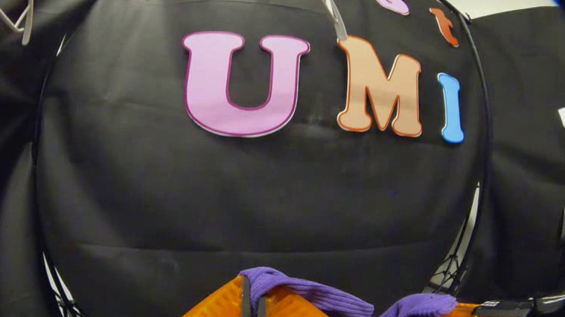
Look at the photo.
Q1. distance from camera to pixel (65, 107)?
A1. I'd estimate 0.359 m.

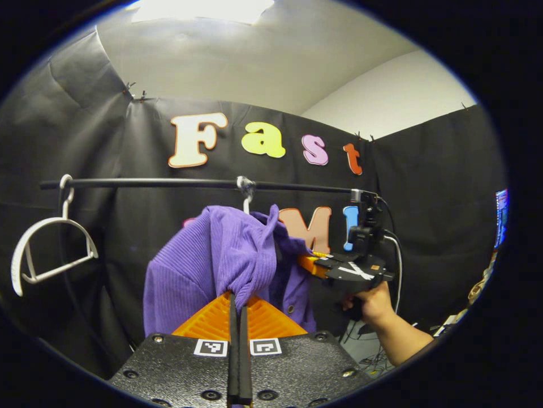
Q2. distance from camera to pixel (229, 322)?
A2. I'd estimate 0.085 m.

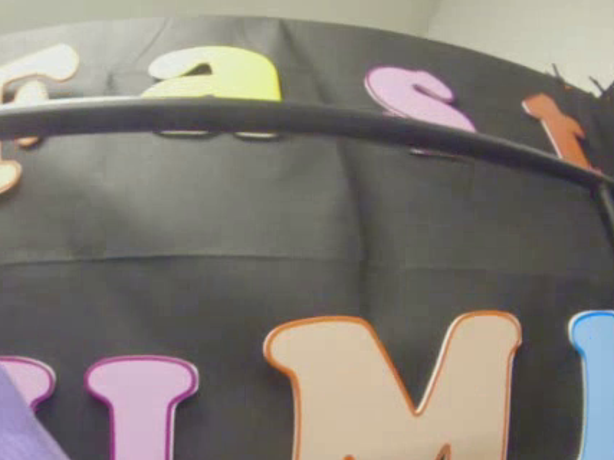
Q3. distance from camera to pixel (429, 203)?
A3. I'd estimate 0.667 m.

